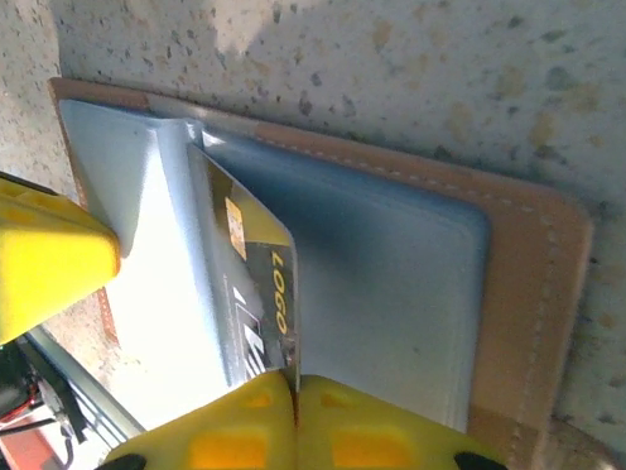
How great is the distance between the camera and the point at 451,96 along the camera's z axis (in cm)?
6.9

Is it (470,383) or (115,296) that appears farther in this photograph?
(115,296)

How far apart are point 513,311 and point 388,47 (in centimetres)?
4.3

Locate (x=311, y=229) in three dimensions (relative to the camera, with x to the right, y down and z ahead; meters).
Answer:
(0.000, -0.001, 0.094)

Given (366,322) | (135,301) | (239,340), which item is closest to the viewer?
(366,322)

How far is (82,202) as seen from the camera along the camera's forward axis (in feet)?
0.55

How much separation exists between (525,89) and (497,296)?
31 mm

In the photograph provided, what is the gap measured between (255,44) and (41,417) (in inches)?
22.91

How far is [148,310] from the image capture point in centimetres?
16.7

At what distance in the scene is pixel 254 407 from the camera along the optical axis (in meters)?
0.08

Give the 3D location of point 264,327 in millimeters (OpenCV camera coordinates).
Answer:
(-11, 20, 107)

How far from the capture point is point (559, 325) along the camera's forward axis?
0.07 m

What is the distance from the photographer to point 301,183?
0.298 feet

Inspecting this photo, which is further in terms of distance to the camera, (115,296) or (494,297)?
(115,296)

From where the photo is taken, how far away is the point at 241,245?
0.11 meters

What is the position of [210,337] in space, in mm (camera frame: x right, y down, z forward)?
(-30, 30, 145)

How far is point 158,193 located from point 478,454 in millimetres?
93

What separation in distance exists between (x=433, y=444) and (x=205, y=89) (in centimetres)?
8.2

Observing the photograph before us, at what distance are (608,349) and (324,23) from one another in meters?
0.06

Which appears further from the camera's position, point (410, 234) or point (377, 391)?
point (377, 391)

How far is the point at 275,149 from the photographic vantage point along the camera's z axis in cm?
9.4

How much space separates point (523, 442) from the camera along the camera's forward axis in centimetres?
8.5

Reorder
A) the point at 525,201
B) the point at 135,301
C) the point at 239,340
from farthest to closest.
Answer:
the point at 135,301
the point at 239,340
the point at 525,201
